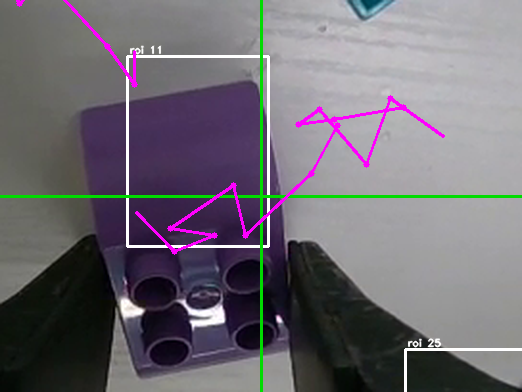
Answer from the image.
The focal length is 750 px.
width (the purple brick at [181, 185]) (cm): 3
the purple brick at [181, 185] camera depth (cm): 13
